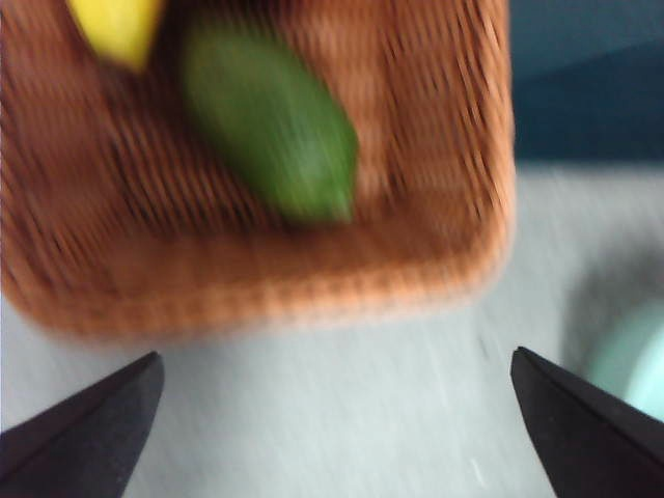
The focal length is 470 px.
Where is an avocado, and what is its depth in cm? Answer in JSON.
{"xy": [272, 118], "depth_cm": 17.5}
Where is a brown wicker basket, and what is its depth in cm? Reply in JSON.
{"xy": [415, 250], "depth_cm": 20.9}
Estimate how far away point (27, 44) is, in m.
0.163
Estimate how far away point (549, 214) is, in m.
0.279
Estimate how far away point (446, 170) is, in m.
0.214
